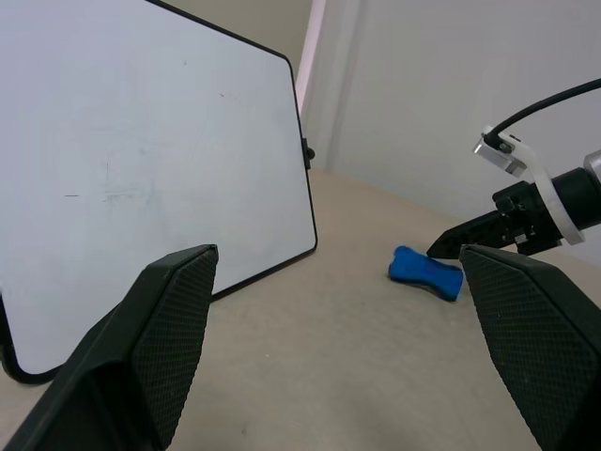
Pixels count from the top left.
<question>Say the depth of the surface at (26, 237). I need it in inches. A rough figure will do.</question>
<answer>7 in</answer>
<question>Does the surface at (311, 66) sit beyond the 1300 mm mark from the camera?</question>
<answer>no</answer>
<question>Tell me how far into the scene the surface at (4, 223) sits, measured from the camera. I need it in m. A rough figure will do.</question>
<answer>0.16 m</answer>
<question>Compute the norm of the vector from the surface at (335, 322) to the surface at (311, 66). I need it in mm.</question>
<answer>860 mm</answer>
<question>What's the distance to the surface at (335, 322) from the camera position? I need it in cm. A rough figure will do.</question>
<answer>27 cm</answer>
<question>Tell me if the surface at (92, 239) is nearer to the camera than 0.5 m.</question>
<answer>yes</answer>
